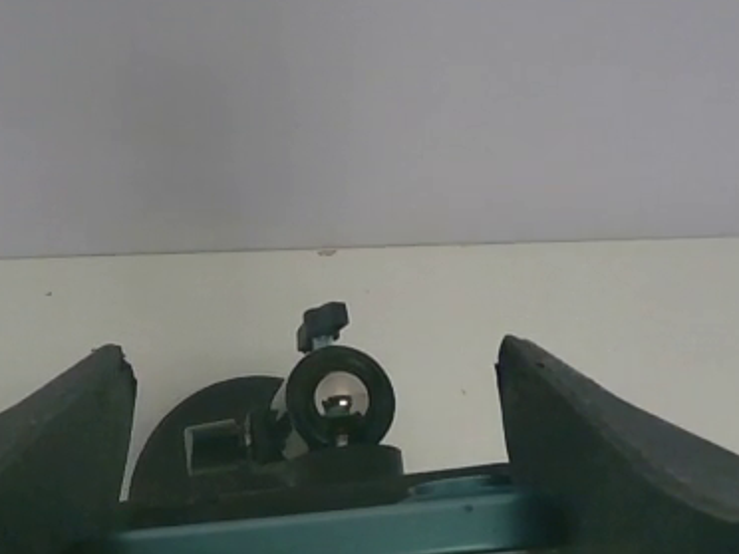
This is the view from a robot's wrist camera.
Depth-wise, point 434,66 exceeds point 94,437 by 17 cm.
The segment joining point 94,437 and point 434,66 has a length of 21 cm.
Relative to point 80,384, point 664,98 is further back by 21 cm.
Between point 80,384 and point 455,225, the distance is 30 cm.
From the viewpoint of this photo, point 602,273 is 43 cm away.
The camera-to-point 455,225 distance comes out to 40 cm.
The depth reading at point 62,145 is 30 cm.
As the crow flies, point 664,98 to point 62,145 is 25 cm.
